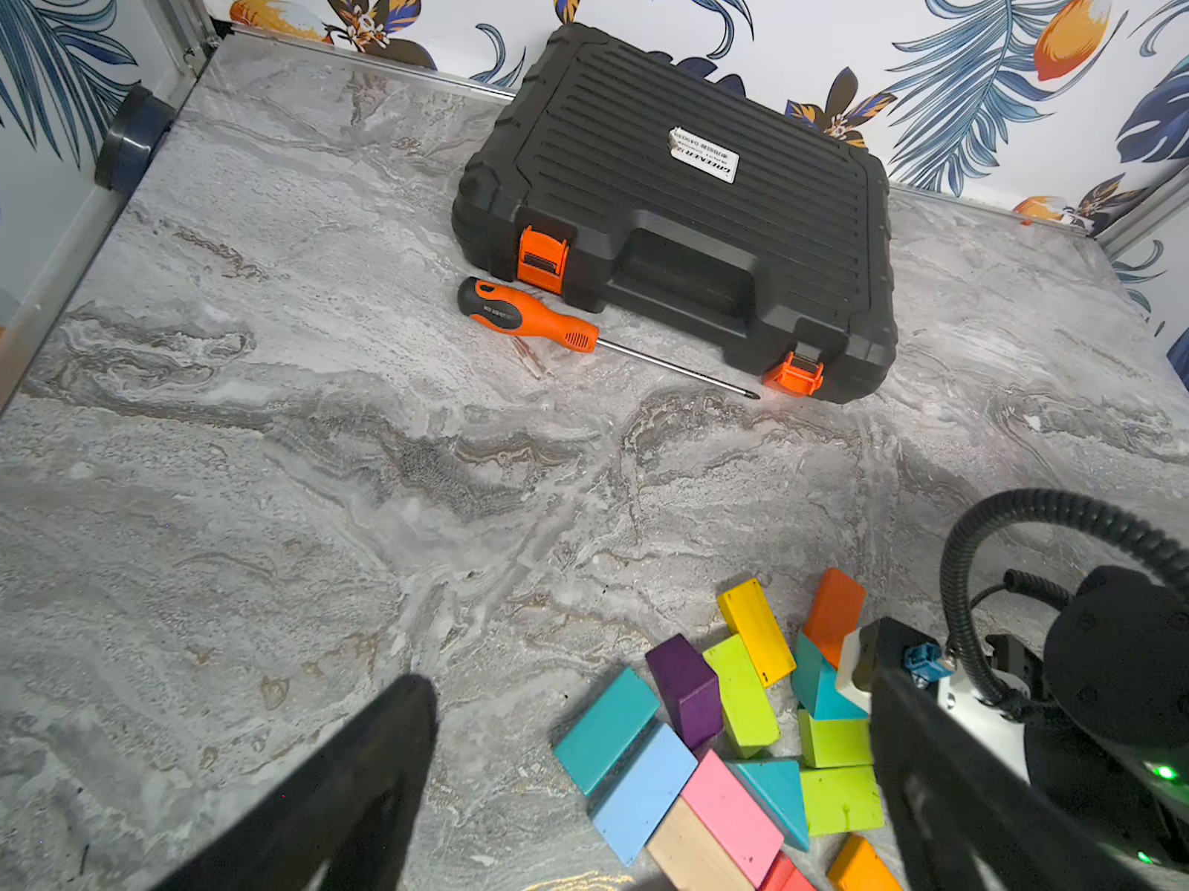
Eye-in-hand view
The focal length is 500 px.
Jaw opening for the teal block located at (594,747)? Answer in cm. Round it. About 3 cm
At what distance from the camera does the lime-green block located at (752,728) appear? Answer in cm. Round it. About 31 cm
ok so the orange block located at (837,607) and the teal block located at (594,747), which one is further away from the camera in this shot The orange block
